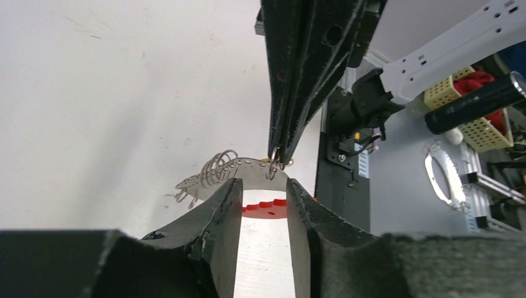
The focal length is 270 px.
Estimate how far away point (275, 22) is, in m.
0.131
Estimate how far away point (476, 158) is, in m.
0.821
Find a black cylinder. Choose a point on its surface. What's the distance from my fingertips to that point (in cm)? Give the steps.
Where the fingertips would meet: at (263, 184), depth ≈ 14.9 cm
Black cylinder: at (503, 92), depth ≈ 60.5 cm
Forward = object depth - fingertip depth = 60.5 - 14.9 = 45.6 cm
Right of the fingertips ≈ 54.0 cm
Down from the fingertips ≈ -15.1 cm
Distance = √(forward² + right² + down²) = √(45.6² + 54.0² + (-15.1)²) = 72.3 cm
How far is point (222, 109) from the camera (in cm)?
46.1
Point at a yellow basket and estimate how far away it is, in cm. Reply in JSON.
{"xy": [484, 139], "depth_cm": 80.3}
